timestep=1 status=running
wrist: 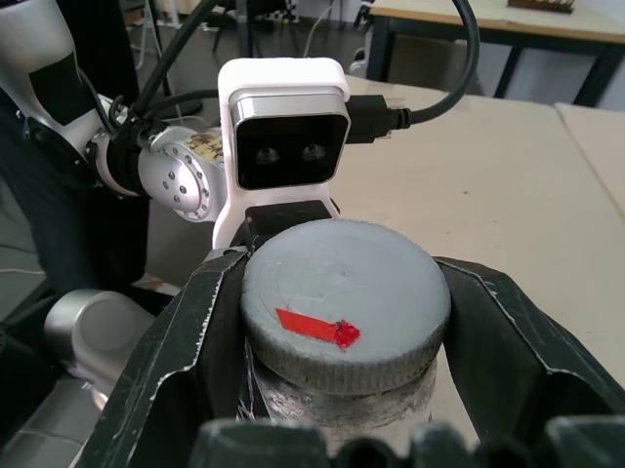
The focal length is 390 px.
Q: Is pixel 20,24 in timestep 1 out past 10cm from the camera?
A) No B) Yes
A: B
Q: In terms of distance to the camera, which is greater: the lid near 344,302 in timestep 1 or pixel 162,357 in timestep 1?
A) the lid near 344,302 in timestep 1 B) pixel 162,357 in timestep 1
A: A
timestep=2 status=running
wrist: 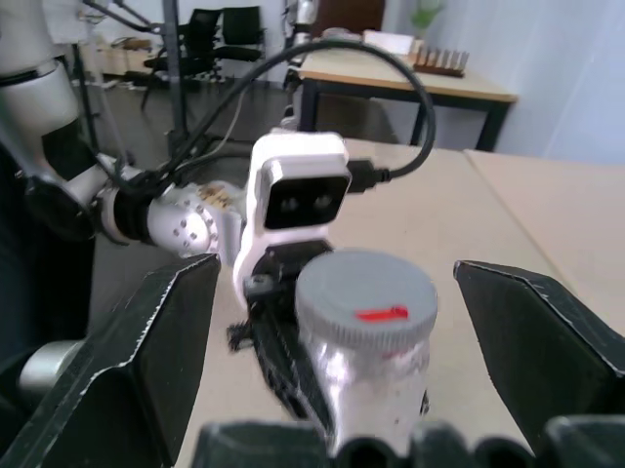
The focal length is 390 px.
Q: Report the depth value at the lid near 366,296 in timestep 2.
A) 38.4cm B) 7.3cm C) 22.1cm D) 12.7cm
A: D
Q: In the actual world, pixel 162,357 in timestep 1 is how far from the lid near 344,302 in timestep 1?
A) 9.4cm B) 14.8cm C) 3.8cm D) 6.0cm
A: C
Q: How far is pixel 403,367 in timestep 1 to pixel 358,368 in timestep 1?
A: 0.9cm
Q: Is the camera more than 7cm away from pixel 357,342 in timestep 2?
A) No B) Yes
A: B
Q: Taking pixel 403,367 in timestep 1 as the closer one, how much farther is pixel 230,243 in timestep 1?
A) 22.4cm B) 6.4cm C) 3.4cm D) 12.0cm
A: D
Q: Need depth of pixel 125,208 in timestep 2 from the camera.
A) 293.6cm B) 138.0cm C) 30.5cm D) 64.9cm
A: C
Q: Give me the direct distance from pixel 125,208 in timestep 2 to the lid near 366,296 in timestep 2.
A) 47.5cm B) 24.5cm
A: B
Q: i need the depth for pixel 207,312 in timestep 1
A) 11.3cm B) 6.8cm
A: B
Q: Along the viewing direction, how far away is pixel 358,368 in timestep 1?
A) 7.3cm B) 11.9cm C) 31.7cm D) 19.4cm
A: A
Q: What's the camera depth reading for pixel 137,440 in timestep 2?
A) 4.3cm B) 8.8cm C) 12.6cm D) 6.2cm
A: D
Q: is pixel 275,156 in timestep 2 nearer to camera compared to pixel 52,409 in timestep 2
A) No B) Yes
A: A
